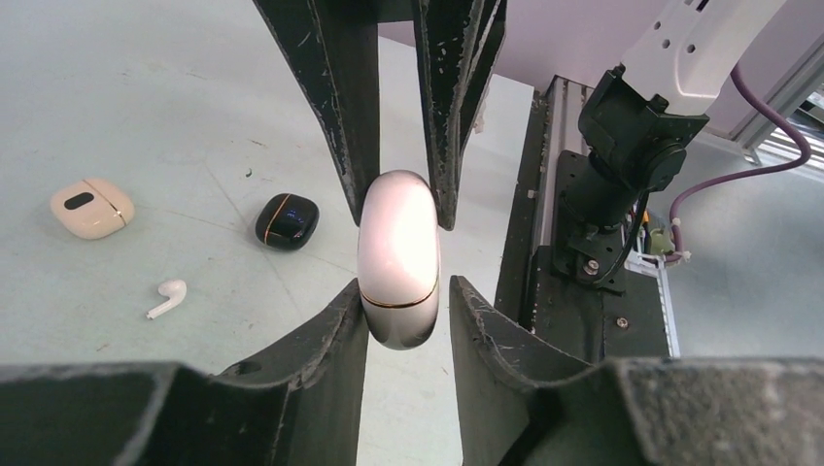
| true length of the white charging case located at (398, 257) | 2.0 inches |
| the black case located at (288, 221) - width | 1.7 inches |
| deeper object, the white charging case located at (398, 257) vs the beige case located at (90, 208) | the beige case |
| farther of the table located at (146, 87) and the black case located at (288, 221) | the table |
